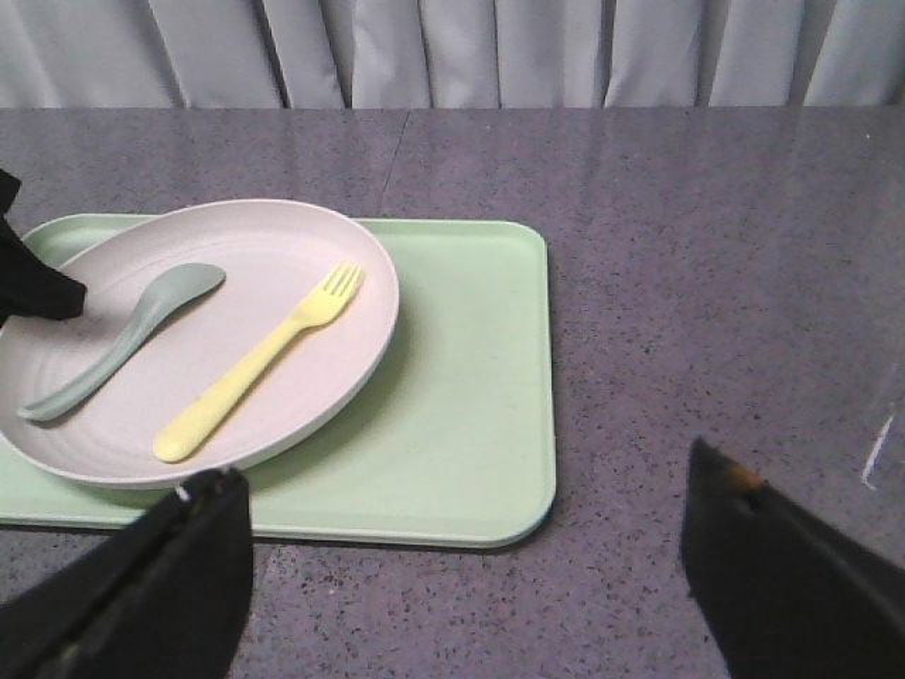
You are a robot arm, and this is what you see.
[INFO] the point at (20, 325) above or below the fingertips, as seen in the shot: Above.
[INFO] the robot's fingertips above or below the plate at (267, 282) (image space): Below.
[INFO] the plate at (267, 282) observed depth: 18.4 inches.
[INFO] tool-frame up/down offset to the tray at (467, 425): Down by 4.3 inches.
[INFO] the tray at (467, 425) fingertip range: 9.9 inches.
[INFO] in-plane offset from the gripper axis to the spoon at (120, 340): Left by 8.0 inches; down by 3.4 inches.
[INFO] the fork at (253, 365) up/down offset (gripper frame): Down by 3.7 inches.
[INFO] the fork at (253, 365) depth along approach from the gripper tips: 10.6 inches.
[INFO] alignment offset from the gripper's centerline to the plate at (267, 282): Left by 5.0 inches; down by 2.6 inches.
